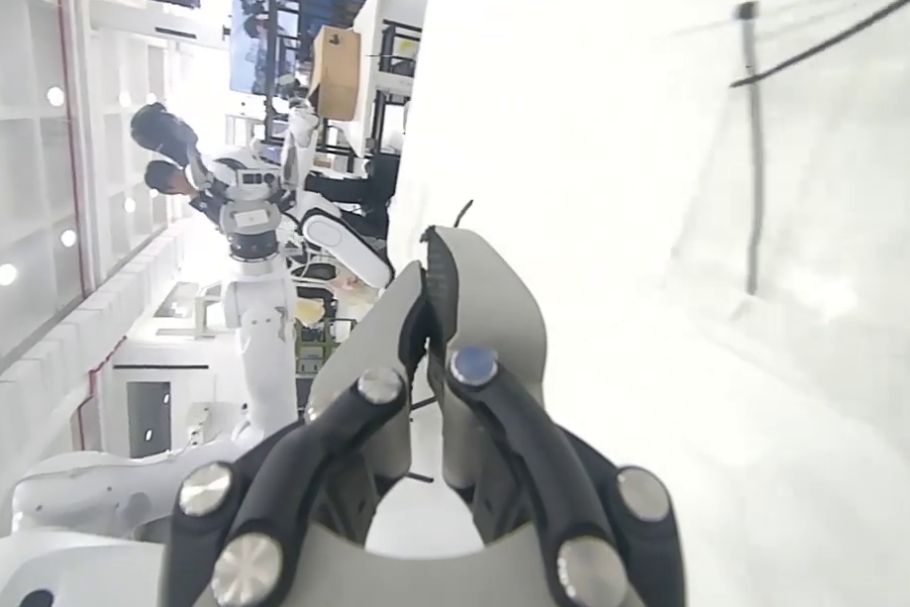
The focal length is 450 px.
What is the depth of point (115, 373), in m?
4.694
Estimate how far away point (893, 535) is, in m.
0.125
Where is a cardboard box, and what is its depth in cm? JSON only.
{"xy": [338, 50], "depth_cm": 164.4}
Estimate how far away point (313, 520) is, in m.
0.066
